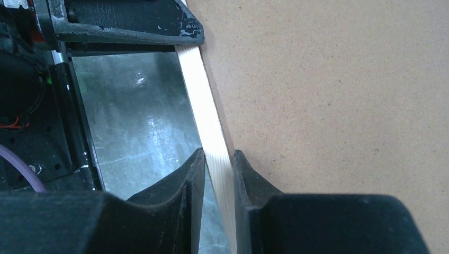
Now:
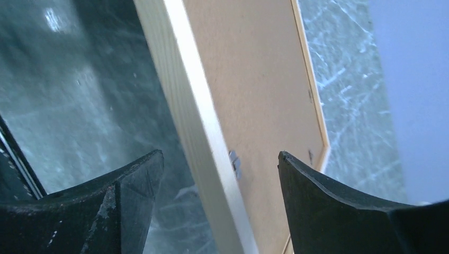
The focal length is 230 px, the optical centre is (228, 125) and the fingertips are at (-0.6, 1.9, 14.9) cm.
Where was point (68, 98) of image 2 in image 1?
[143, 149]
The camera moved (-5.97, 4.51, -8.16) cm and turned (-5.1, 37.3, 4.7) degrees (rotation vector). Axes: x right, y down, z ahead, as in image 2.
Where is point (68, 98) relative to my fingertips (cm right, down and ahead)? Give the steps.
Same point in image 1: (143, 149)
Lens distortion: small
Corrected for the turn = (143, 149) rotated by (5.1, -37.3, -4.7) degrees = (-127, 159)
Shift in x = -127 - 68 = -195 px
Pixels from centre = -127 - 228 = -355 px
Depth = (focal length · move right - pixels from centre · move ahead) / shift = (230 · (-5.97) - (-355) · (-8.16)) / (-195) = (-1373.1 - 2896.8) / (-195) = -4269.9 / (-195) = 21.9 cm
Right of the camera ≈ -15.4 cm
Down from the camera ≈ -2.6 cm
From the fingertips = (right, down, depth) - fingertips = (-15.4, -2.6, 21.9) - (-0.6, 1.9, 14.9) = (-14.8, -4.5, 7.0) cm
Would closing now pinch that exact spot? no
